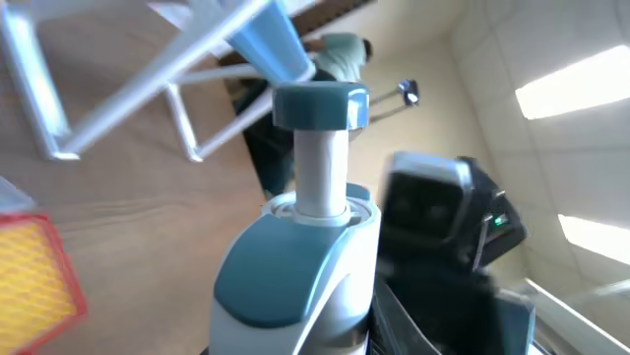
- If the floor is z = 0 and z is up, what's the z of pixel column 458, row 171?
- 13.6 inches
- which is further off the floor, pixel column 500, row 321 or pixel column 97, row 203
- pixel column 500, row 321
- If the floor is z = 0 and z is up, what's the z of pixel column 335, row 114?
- 11.5 inches
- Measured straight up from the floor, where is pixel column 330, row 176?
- 11.3 inches
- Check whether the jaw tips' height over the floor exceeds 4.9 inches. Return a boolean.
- true
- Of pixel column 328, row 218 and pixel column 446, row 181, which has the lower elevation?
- pixel column 328, row 218
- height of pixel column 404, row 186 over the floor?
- 12.4 inches
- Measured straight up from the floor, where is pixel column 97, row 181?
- 0.0 inches
